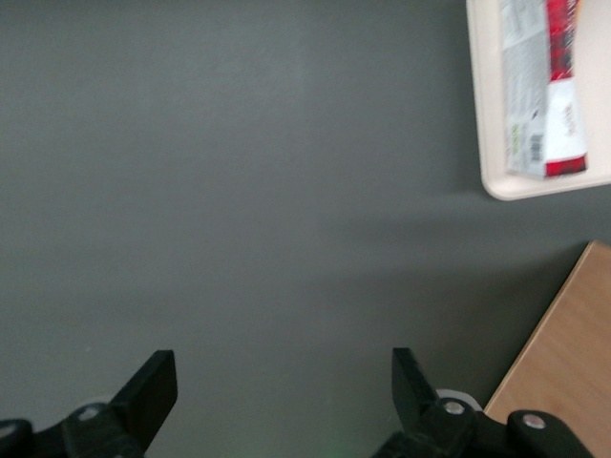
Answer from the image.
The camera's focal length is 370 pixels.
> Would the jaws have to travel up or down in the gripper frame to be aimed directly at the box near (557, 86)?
up
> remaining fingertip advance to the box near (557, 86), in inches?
~8.6 in
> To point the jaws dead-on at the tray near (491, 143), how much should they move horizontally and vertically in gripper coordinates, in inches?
right: 9.4 in, then up: 4.5 in
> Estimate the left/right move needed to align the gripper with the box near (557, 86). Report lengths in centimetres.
right: 25.2 cm
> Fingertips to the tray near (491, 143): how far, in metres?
~0.407 m
